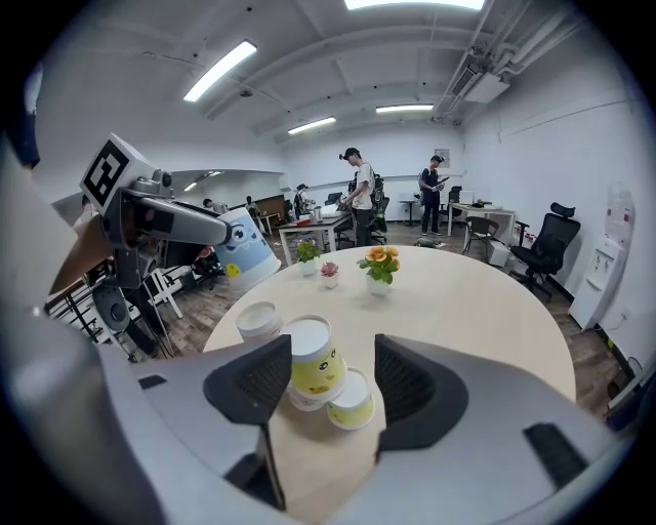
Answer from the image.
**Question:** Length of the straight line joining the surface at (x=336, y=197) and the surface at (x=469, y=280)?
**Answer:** around 10 ft

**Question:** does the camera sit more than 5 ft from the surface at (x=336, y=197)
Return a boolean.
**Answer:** true

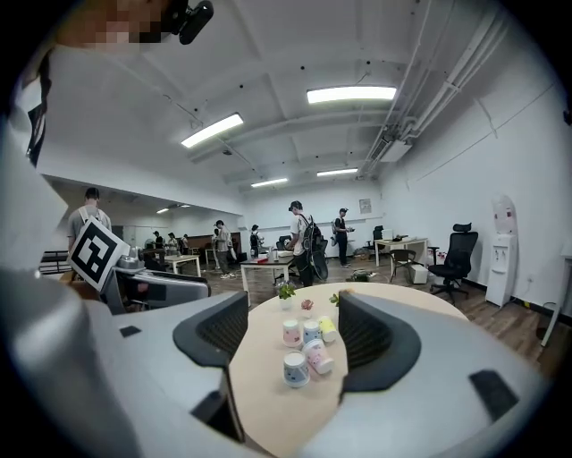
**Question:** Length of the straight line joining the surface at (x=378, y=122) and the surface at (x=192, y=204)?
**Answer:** around 16 ft

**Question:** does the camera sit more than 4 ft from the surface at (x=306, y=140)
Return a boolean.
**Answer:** true

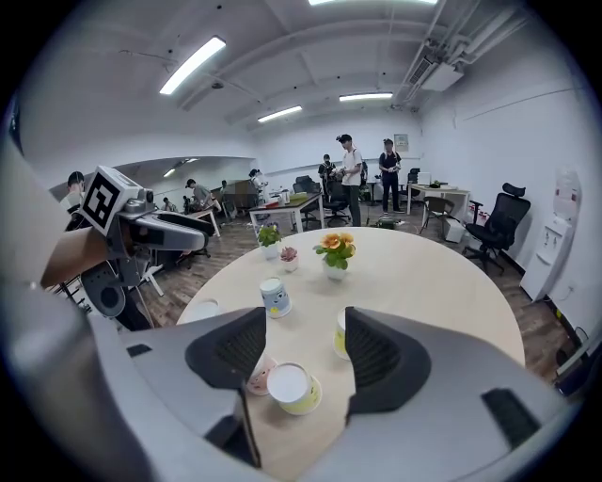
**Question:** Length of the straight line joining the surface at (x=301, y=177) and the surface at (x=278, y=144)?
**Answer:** around 7 ft

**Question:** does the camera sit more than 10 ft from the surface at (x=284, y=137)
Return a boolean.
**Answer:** true

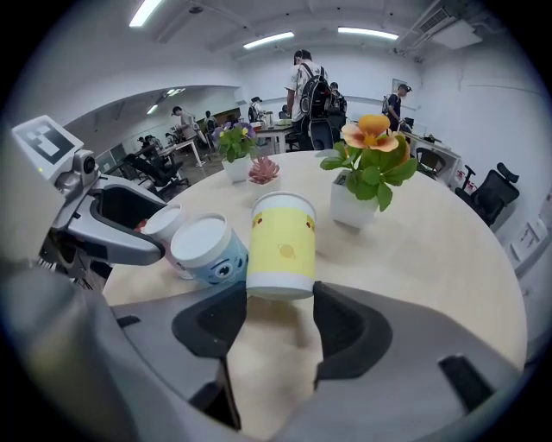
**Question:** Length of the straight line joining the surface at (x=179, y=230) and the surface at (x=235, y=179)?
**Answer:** around 1 ft

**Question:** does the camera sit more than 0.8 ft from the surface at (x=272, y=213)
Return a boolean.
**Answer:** false

